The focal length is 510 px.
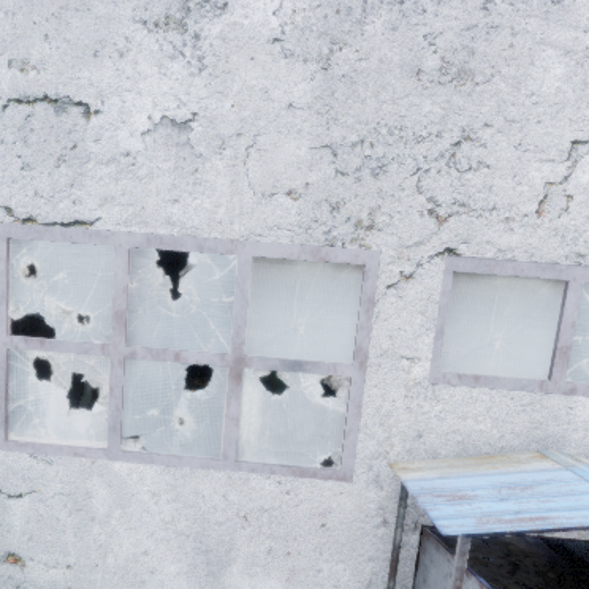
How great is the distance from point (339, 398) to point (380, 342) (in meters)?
11.4

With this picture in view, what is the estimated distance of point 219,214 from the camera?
5.26 meters

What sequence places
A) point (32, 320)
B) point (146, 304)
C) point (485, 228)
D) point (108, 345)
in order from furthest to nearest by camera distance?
1. point (146, 304)
2. point (32, 320)
3. point (485, 228)
4. point (108, 345)

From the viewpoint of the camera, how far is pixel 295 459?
44.0 ft

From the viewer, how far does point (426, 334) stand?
5.51m

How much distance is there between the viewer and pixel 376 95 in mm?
5390

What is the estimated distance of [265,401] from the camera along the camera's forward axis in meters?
12.3

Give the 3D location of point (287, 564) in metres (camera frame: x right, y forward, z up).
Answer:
(-0.08, 5.42, -3.06)

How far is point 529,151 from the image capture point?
556cm

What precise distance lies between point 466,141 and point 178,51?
2.95m

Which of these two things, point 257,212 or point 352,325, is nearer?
point 257,212

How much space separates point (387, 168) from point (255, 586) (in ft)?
15.5

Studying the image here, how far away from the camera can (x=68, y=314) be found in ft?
39.8

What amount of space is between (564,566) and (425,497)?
698cm

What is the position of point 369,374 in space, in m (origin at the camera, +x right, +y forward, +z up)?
(0.76, 5.46, -0.87)

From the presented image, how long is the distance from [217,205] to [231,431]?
7.87 ft

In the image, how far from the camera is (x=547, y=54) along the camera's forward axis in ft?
18.2

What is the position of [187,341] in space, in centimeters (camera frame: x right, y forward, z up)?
(-507, 2319, -225)

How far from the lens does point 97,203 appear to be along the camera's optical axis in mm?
5124

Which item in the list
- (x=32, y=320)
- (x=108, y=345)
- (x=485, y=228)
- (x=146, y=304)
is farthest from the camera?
(x=146, y=304)

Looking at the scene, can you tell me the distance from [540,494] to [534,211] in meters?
2.73

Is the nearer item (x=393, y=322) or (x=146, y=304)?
(x=393, y=322)

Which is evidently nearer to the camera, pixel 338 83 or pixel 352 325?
pixel 338 83
